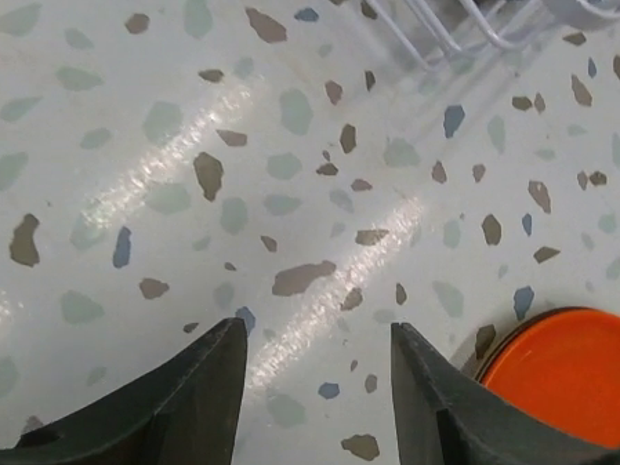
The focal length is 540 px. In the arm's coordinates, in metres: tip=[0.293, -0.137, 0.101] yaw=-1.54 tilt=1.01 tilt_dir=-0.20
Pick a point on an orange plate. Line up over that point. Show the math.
Orange plate: pixel (588, 378)
Spot straight below the gripper: (254, 325)
Error right in the picture ≈ 0.179 m
Error up in the picture ≈ -0.030 m
Picture right, in the arm's axes = (cos(yaw), sin(yaw)) = (cos(-1.54), sin(-1.54)) = (0.031, -1.000)
Picture up, in the arm's axes = (-sin(yaw), cos(yaw)) = (1.000, 0.031)
Move = error right × picture right + error up × picture up = 0.179 × (0.031, -1.000) + (-0.030) × (1.000, 0.031) = (-0.024, -0.180) m
Target = tip + move = (0.293, -0.137) + (-0.024, -0.180) = (0.269, -0.317) m
Distance to move = √((-0.024)² + (-0.180)²) = 0.182 m
Lined up already (within 0.02 m)? 0.182 ≥ 0.02, so no
